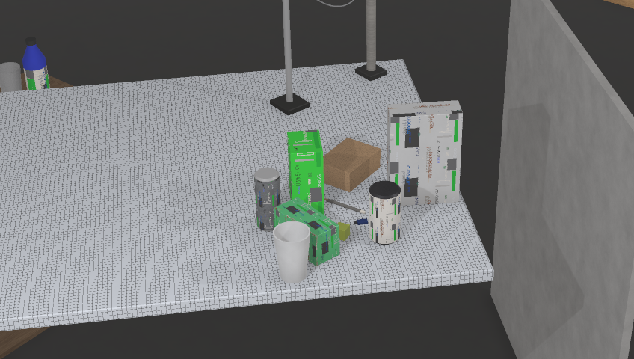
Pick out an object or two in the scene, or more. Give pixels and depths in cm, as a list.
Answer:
- pen (345, 206): 264.4 cm

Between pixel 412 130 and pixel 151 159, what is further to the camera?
pixel 151 159

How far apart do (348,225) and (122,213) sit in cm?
50.5

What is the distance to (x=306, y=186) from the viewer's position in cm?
258.0

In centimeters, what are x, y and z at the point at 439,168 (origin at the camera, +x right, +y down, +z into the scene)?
(26.5, -2.3, 260.5)

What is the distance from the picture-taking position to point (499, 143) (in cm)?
448.8

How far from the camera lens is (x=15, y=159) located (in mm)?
2851

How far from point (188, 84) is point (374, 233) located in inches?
33.62

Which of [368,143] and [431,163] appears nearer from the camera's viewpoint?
[431,163]

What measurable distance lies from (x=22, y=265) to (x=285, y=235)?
0.55 m

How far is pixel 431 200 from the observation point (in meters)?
2.65

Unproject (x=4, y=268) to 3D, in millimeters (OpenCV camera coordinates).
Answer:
(-644, 184, 2489)

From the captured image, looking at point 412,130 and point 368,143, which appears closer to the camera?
point 412,130

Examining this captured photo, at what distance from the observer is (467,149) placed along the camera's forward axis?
445.7cm

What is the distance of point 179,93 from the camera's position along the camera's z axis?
10.189 ft

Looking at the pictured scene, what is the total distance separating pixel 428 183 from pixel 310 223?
307 millimetres

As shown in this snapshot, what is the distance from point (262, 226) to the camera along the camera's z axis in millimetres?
2573

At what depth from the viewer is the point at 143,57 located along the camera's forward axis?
515.4 cm
